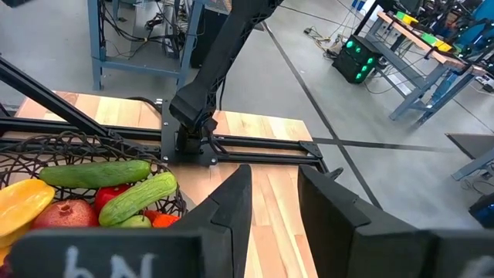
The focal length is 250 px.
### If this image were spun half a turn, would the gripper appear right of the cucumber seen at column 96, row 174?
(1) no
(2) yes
(1)

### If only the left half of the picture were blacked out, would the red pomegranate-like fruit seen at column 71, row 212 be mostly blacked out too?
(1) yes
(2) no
(1)

